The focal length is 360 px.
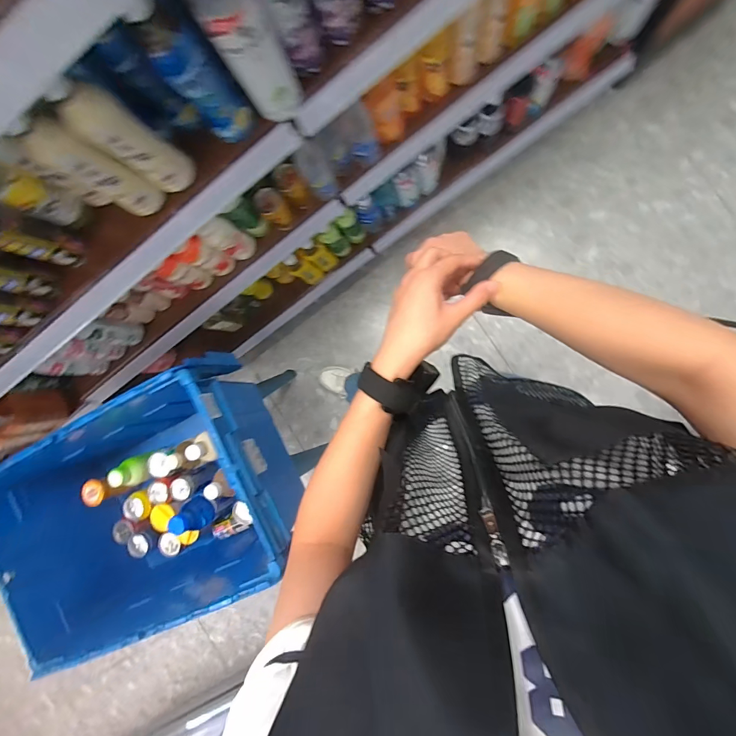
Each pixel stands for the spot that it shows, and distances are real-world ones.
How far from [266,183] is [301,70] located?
0.908 feet

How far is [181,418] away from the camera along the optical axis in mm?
1013

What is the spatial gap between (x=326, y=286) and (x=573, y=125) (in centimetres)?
91.6

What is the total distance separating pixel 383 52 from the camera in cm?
58.1

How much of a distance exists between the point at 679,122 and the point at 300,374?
1443 mm

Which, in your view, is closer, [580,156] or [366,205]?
[366,205]

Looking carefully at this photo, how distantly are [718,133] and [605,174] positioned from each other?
1.002ft

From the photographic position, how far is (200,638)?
1.45 m

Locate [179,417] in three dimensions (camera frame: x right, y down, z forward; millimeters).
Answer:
(-521, 137, 1006)

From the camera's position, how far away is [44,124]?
43.9cm

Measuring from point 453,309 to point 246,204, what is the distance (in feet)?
2.09

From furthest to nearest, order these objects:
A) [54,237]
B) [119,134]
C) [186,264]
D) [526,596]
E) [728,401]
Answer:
[186,264] → [54,237] → [119,134] → [728,401] → [526,596]

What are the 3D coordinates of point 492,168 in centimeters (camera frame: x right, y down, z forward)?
(38.5, -61.8, 112.6)

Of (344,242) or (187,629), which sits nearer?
(344,242)

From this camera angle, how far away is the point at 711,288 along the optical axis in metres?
1.10

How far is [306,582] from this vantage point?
12.46 inches

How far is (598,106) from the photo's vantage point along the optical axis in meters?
1.10

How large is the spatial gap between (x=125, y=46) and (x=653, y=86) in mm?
1380

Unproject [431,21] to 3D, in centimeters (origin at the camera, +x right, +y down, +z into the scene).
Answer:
(10.4, -56.9, 59.7)

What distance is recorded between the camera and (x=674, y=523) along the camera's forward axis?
0.541 feet

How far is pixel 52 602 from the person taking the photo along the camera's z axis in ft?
2.59

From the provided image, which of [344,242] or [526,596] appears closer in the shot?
[526,596]

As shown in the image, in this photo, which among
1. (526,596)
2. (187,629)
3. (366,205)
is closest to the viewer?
(526,596)
